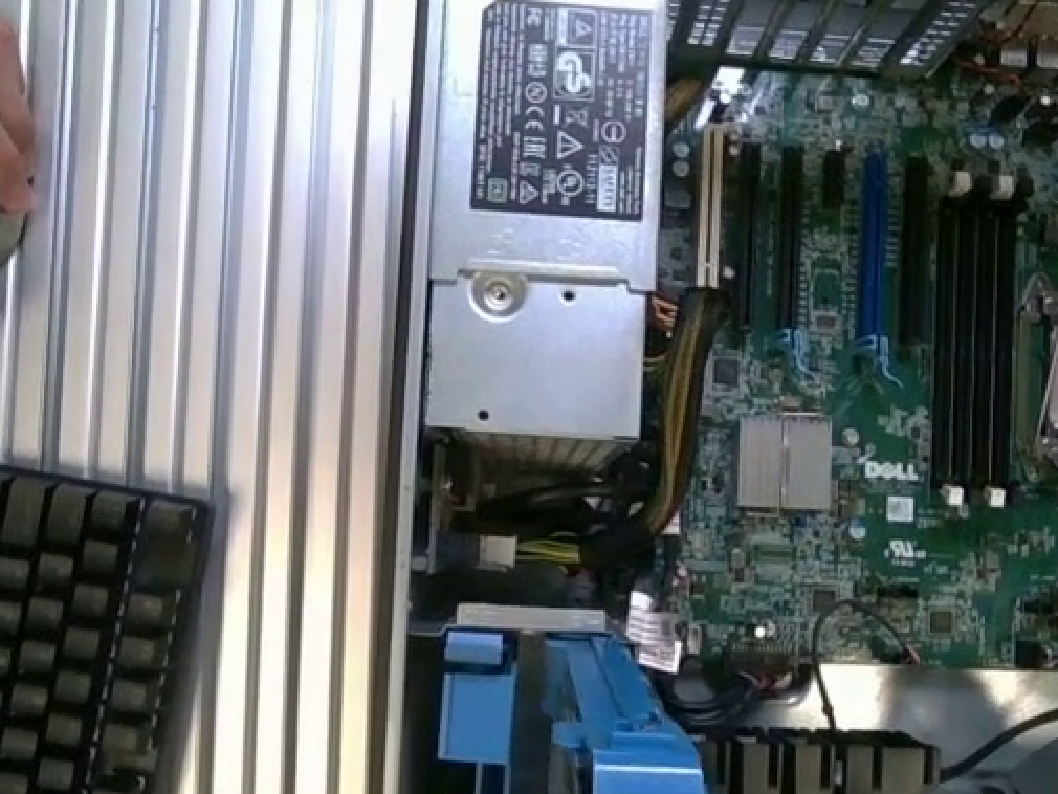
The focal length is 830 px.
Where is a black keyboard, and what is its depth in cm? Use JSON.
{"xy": [47, 587], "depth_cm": 35.8}
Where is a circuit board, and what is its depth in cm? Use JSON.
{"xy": [1038, 562], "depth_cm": 39.3}
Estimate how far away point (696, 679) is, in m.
0.39
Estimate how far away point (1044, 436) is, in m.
0.39
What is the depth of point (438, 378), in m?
0.23
